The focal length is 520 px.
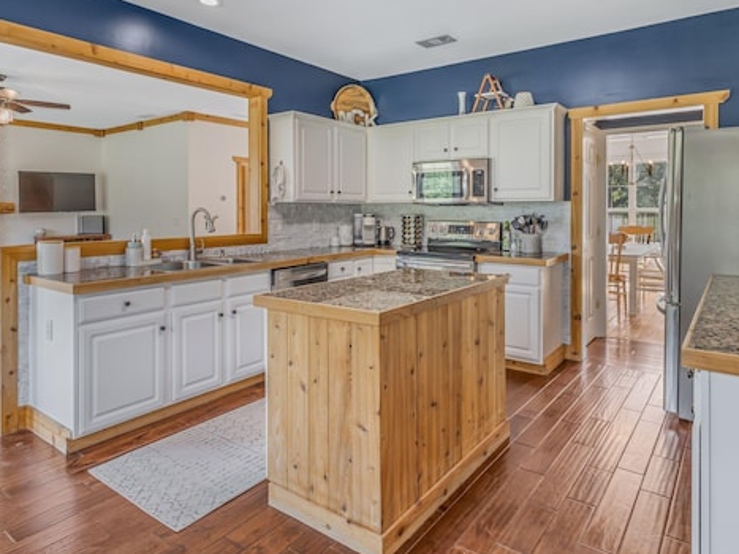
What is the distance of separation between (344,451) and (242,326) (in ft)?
6.02

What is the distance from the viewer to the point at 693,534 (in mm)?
1431

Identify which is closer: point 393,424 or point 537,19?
point 393,424

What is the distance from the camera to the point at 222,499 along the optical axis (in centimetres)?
237

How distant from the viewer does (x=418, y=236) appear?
17.7ft

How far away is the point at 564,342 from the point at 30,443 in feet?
13.1

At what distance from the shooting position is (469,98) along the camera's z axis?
4941 millimetres

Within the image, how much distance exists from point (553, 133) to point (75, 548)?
4148mm

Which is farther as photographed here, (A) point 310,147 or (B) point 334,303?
(A) point 310,147

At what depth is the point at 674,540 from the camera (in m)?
2.14

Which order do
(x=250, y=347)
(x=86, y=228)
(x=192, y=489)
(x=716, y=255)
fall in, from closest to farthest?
(x=192, y=489) → (x=716, y=255) → (x=250, y=347) → (x=86, y=228)

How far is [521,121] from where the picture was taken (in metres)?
4.40

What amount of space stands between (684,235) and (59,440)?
377 centimetres

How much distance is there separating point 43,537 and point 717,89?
16.0 ft

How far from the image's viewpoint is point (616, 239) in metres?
6.89

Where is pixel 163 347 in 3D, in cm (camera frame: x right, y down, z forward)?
(-126, 43, 315)

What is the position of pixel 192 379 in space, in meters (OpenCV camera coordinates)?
(-1.15, 0.65, 3.34)

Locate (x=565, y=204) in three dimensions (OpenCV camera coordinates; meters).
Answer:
(1.71, -0.64, 4.60)

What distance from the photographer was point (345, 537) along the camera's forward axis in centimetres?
207

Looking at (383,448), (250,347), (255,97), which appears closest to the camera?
(383,448)

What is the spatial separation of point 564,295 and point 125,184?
6.88m

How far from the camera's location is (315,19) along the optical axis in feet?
12.5

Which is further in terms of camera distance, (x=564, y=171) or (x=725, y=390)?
(x=564, y=171)
